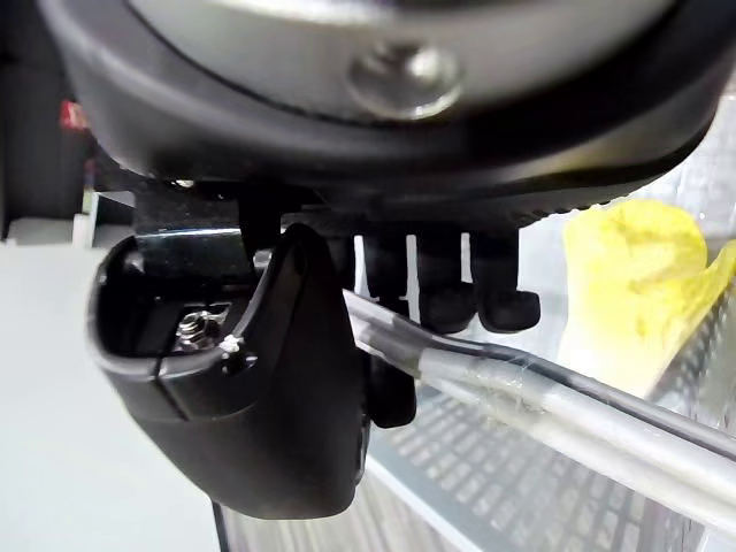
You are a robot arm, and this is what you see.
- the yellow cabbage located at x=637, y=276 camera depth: 226 mm.
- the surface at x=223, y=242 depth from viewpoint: 60 mm.
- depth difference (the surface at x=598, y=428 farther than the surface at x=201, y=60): 26 mm.
